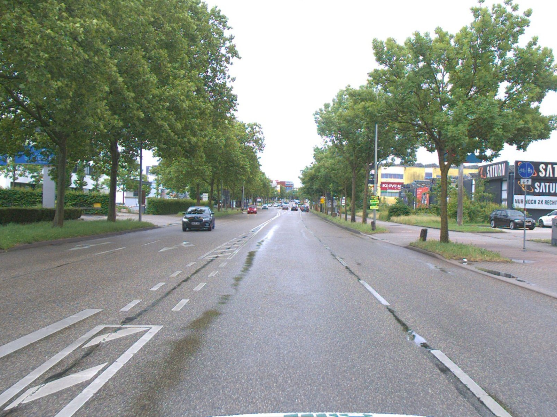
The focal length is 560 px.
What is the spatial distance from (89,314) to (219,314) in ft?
5.89

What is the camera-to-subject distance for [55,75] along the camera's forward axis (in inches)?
705

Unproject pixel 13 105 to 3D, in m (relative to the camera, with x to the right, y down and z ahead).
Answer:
(-14.04, -5.21, 30.33)

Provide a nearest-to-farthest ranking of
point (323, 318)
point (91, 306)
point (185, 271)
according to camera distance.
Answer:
point (323, 318)
point (91, 306)
point (185, 271)

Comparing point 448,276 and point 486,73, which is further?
point 486,73

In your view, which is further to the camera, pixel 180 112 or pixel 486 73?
pixel 180 112

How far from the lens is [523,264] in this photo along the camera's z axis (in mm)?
15099

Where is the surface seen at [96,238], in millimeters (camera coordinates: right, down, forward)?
(-8284, 1311, 25917)

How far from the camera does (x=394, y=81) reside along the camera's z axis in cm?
1976

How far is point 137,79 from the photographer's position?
24038 mm

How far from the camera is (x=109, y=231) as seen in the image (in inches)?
1147

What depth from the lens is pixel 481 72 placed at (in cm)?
1859

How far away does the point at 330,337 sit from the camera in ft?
21.8

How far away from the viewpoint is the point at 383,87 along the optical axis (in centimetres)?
1978

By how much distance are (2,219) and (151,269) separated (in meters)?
20.0

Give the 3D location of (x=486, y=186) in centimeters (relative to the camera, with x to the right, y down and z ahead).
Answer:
(2264, -227, 6055)

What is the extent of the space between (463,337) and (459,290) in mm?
4089

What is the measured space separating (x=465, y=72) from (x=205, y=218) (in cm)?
1969

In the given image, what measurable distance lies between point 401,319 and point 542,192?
2159 inches

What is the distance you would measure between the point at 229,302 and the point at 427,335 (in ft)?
11.0

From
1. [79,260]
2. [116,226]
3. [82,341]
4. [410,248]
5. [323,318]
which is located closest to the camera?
[82,341]

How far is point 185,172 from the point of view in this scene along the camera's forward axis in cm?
5929

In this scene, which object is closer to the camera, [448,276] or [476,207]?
[448,276]
